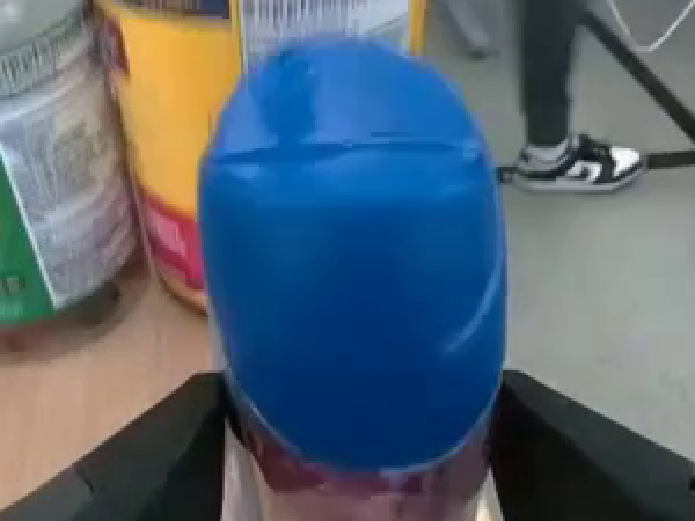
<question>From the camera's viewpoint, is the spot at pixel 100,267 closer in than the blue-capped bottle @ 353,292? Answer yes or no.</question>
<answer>No</answer>
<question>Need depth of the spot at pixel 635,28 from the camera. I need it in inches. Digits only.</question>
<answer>94.8</answer>
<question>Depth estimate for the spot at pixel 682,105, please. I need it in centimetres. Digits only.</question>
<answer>207.0</answer>
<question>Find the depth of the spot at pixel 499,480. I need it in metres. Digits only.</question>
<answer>0.101</answer>
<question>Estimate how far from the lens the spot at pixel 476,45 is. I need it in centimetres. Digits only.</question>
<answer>233.7</answer>
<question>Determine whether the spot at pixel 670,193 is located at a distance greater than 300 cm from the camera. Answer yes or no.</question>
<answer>No</answer>
